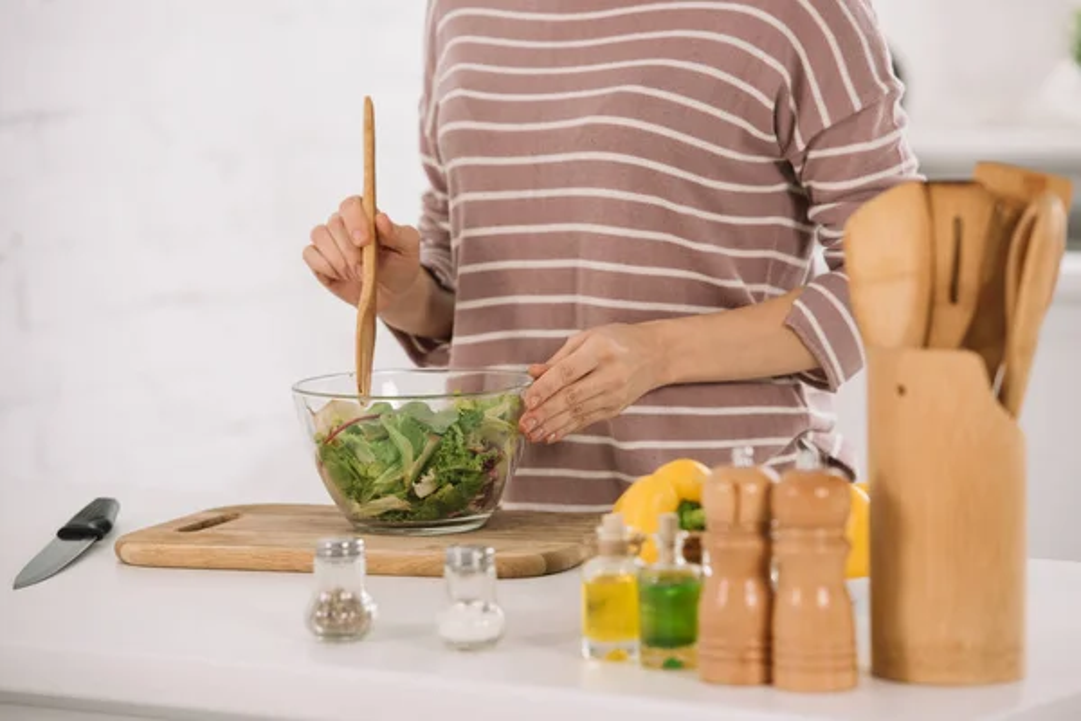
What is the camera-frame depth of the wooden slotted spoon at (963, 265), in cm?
179.6
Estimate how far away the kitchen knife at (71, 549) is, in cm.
238.4
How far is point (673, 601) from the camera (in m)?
1.859
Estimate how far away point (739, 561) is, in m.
1.802
